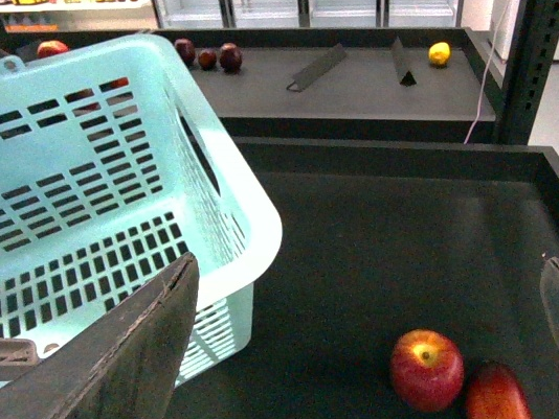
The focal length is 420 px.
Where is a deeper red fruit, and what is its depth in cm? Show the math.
Position in the image: (497, 396)
Edge pixels: (467, 393), (522, 393)
Size in the image = 522 - 467 = 55 px
Real size ≈ 5.7 cm
Depth = focal length × real size / size in the image = 420 × 5.7 / 55 = 43.5 cm
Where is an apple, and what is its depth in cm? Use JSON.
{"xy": [425, 369], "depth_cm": 44.5}
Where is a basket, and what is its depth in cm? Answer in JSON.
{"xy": [104, 162], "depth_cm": 42.2}
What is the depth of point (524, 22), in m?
0.71
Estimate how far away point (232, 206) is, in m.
0.27
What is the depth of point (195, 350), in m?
0.29
